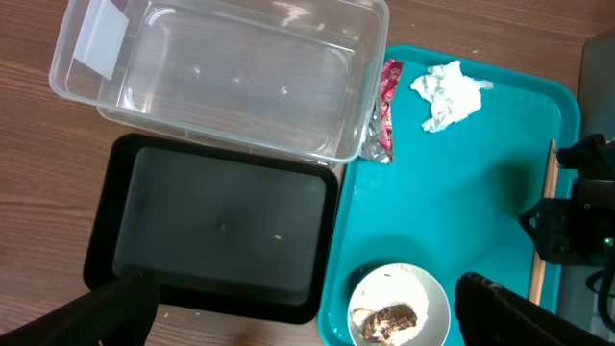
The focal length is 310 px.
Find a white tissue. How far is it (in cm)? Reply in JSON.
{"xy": [449, 89], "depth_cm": 40.2}
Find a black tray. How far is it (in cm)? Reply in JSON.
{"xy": [216, 215], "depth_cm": 39.6}
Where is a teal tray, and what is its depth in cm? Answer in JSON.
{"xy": [432, 206], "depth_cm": 41.7}
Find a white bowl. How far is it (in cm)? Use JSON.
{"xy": [372, 289], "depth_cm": 39.0}
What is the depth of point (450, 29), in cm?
44.3
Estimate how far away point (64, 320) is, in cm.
6.2
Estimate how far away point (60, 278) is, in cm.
37.8
